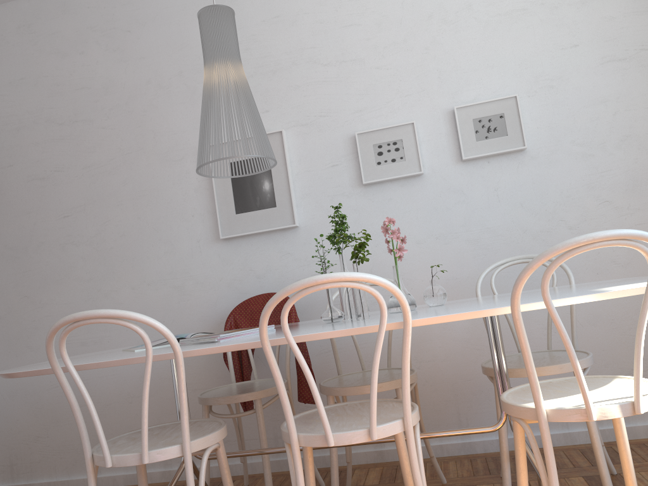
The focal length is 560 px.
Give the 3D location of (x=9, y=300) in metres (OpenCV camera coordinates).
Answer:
(-1.85, 0.28, 3.30)

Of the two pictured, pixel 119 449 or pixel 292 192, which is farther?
pixel 292 192

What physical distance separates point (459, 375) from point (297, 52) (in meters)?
1.90

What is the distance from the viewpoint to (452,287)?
9.26 ft

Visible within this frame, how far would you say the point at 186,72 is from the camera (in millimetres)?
3158

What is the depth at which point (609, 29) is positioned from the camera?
9.00 ft

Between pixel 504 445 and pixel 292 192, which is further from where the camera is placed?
pixel 292 192

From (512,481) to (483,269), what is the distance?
3.24 feet

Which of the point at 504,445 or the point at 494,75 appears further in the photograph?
the point at 494,75

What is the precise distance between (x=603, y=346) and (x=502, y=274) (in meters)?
0.57

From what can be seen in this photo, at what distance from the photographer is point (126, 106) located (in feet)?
10.6

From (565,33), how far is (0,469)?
12.8ft

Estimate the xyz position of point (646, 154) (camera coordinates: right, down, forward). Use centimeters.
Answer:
(154, -47, 268)

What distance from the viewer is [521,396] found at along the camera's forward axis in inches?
61.5

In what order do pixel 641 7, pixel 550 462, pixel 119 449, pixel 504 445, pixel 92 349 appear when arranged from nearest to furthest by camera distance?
pixel 550 462 < pixel 119 449 < pixel 504 445 < pixel 641 7 < pixel 92 349

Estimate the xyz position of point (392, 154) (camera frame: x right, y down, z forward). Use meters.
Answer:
(0.35, -0.50, 2.87)

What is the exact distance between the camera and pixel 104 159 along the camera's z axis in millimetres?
3229

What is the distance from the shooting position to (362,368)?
2.50 m

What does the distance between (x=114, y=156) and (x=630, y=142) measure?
2724 mm

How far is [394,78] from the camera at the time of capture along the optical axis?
2.93 meters

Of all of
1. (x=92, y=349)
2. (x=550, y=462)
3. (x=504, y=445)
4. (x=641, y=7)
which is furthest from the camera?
(x=92, y=349)

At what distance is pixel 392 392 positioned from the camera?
2855mm

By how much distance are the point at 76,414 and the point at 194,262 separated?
1.53 m
